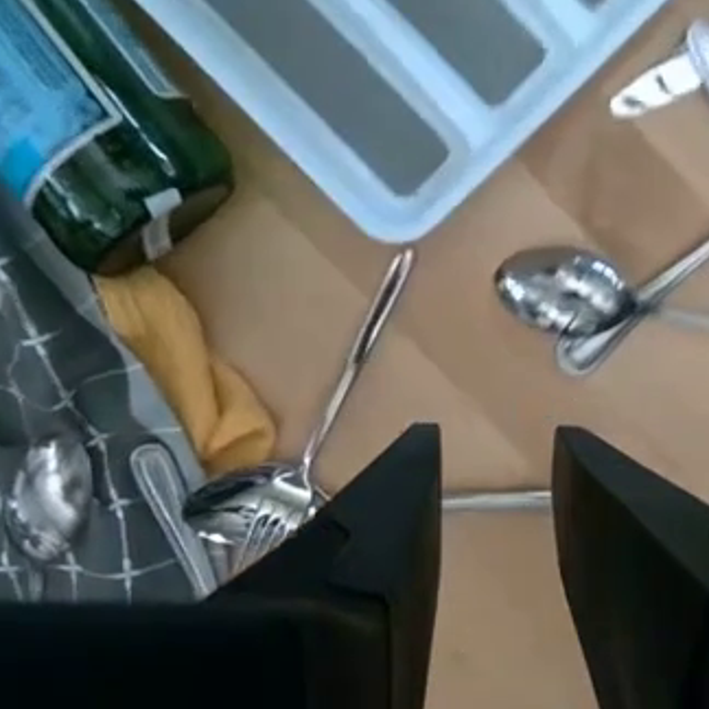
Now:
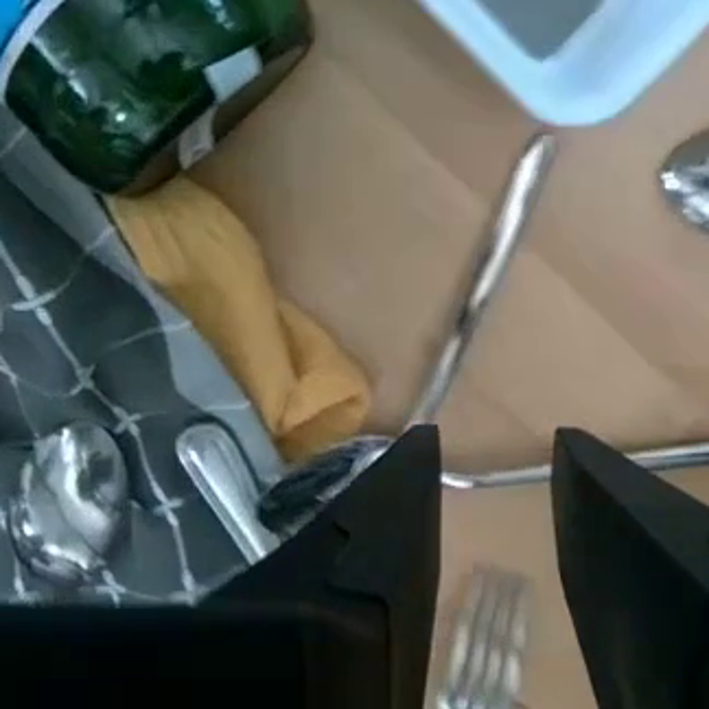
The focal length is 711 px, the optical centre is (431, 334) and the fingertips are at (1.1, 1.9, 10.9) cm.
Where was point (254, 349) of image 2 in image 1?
[187, 387]
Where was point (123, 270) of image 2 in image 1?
[100, 325]
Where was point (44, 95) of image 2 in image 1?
[52, 209]
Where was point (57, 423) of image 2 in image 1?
[47, 434]
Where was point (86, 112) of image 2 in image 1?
[76, 221]
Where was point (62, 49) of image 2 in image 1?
[64, 182]
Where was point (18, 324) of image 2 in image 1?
[26, 358]
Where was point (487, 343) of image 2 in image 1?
[365, 397]
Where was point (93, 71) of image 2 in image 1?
[81, 196]
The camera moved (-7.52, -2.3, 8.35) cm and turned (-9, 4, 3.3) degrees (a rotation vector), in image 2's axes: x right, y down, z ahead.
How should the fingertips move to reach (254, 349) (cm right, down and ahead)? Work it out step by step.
Same point in image 1: (187, 387)
Lens distortion: small
Without the rotation = (187, 387) rotated by (9, -4, -3.3) degrees = (131, 291)
Disparity in x = 131 − 254 = -123 px
Pixels from centre = 131 − 431 = -300 px
Depth = (focal length × move right − pixels from centre × move ahead) / disparity = (711 × (-7.52) − (-300) × 8.35) / (-123) = (-5346.72 − (-2505)) / (-123) = -2841.72 / (-123) = 23.1 cm
Right of the camera = (x − centre x) × depth / focal length = (254 − 431) × 23.1 / 711 = -5.8 cm
Down from the camera = (y − centre y) × depth / focal length = (349 − 334) × 23.1 / 711 = 0.5 cm
From the fingertips = (right, down, depth) − fingertips = (-5.8, 0.5, 23.1) − (1.1, 1.9, 10.9) = (-6.9, -1.4, 12.2) cm
Would the fingertips close on that exact spot? no
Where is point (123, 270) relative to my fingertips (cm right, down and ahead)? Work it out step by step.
Same point in image 1: (100, 325)
Lens distortion: small
Without the rotation = (100, 325) rotated by (9, -4, -3.3) degrees = (29, 231)
Disparity in x = 29 − 123 = -94 px
Pixels from centre = 29 − 431 = -402 px
Depth = (focal length × move right − pixels from centre × move ahead) / disparity = (711 × (-7.52) − (-402) × 8.35) / (-94) = (-5346.72 − (-3356.7)) / (-94) = -1990.02 / (-94) = 21.2 cm
Right of the camera = (x − centre x) × depth / focal length = (123 − 431) × 21.2 / 711 = -9.2 cm
Down from the camera = (y − centre y) × depth / focal length = (270 − 334) × 21.2 / 711 = -1.9 cm
From the fingertips = (right, down, depth) − fingertips = (-9.2, -1.9, 21.2) − (1.1, 1.9, 10.9) = (-10.3, -3.8, 10.3) cm
Would the fingertips close on that exact spot? no
